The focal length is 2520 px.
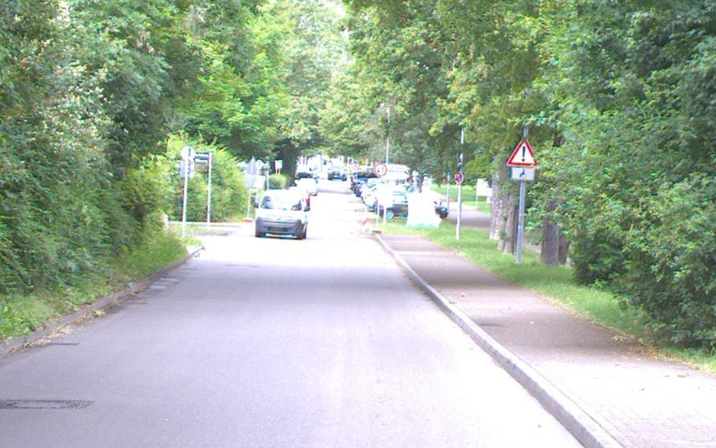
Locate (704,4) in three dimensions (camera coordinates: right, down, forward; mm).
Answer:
(3856, -2424, 28009)

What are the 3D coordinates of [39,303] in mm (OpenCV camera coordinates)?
(-3992, 994, 31847)

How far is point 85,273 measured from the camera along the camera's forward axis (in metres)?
40.0

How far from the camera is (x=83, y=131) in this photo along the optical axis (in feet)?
110

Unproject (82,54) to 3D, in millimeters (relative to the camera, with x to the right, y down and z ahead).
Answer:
(-3153, -1924, 29165)

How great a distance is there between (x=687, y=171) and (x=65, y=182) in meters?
8.72

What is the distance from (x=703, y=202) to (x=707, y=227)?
288 mm

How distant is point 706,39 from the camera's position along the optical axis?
97.9 ft

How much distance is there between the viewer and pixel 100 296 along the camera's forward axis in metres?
38.1

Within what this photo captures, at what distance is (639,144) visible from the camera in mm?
29070

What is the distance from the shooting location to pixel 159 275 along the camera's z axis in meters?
48.9

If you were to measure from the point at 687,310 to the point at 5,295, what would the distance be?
28.1 ft

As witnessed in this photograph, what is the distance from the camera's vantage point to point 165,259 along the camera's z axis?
51872mm

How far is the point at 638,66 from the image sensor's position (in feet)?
102

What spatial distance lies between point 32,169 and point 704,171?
25.4 ft

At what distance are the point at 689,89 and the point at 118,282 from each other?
53.6 ft

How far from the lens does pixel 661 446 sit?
17.0 metres
